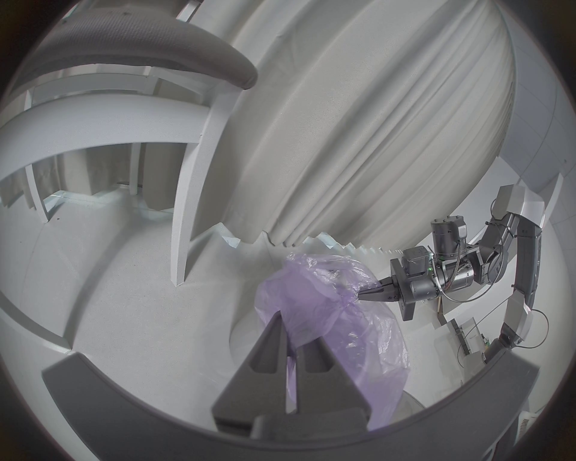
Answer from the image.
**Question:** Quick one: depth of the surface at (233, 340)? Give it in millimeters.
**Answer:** ~320 mm

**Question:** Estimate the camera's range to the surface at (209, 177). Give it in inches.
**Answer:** ~12.9 in

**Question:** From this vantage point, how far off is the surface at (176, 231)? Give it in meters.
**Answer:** ~0.222 m

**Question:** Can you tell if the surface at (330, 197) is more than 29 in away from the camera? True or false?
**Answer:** false

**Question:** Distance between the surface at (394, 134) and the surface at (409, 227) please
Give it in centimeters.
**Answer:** ~123.4 cm

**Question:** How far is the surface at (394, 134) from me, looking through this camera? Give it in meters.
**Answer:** ~0.368 m

